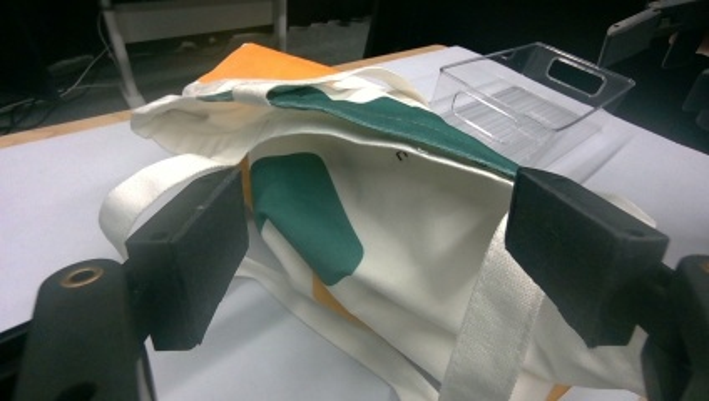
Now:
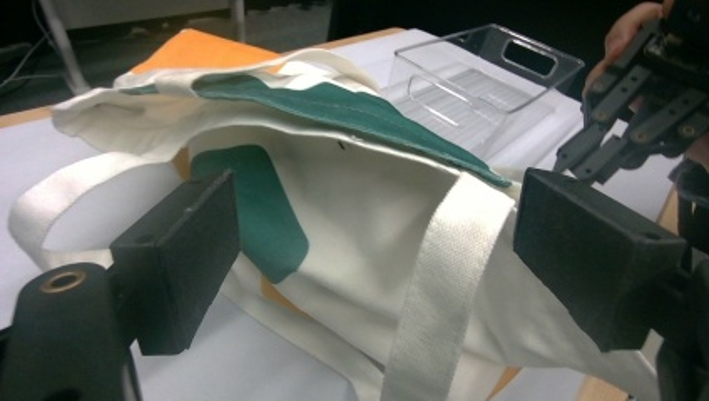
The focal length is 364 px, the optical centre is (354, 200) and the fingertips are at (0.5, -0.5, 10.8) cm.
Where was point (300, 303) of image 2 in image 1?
[350, 306]
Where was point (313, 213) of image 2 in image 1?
[368, 220]
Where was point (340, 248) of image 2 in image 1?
[394, 255]
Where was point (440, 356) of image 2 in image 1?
[503, 362]
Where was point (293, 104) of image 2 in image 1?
[360, 116]
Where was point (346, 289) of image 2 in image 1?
[400, 295]
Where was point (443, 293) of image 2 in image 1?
[508, 300]
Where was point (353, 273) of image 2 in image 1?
[407, 280]
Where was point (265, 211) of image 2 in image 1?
[320, 216]
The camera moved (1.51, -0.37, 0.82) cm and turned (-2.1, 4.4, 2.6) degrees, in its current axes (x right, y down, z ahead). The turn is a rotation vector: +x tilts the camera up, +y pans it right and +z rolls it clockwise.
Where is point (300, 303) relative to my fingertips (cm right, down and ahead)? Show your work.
Same point in image 1: (350, 306)
Lens distortion: small
With the camera's turn undone = (350, 306) rotated by (2.1, -4.4, -2.6) degrees = (327, 293)
Parallax in x = 327 - 300 = 27 px
Pixels from centre = 327 - 354 = -27 px
Depth = (focal length * move right - pixels from centre * move ahead) / parallax = (364 * 1.51 - (-27) * 0.82) / 27 = (549.64 - (-22.14)) / 27 = 571.78 / 27 = 21.2 cm
Right of the camera = (x - centre x) * depth / focal length = (300 - 354) * 21.2 / 364 = -3.1 cm
Down from the camera = (y - centre y) * depth / focal length = (303 - 200) * 21.2 / 364 = 6.0 cm
Offset = (right, down, depth) - fingertips = (-3.1, 6.0, 21.2) - (0.5, -0.5, 10.8) = (-3.6, 6.5, 10.4) cm
Is that point where the fingertips would close? no
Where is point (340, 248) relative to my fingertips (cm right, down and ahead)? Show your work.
Same point in image 1: (394, 255)
Lens distortion: small
With the camera's turn undone = (394, 255) rotated by (2.1, -4.4, -2.6) degrees = (368, 240)
Parallax in x = 368 - 340 = 28 px
Pixels from centre = 368 - 354 = 14 px
Depth = (focal length * move right - pixels from centre * move ahead) / parallax = (364 * 1.51 - 14 * 0.82) / 28 = (549.64 - 11.48) / 28 = 538.16 / 28 = 19.2 cm
Right of the camera = (x - centre x) * depth / focal length = (340 - 354) * 19.2 / 364 = -0.7 cm
Down from the camera = (y - centre y) * depth / focal length = (248 - 200) * 19.2 / 364 = 2.5 cm
Offset = (right, down, depth) - fingertips = (-0.7, 2.5, 19.2) - (0.5, -0.5, 10.8) = (-1.2, 3.0, 8.4) cm
Is that point where the fingertips would close? no
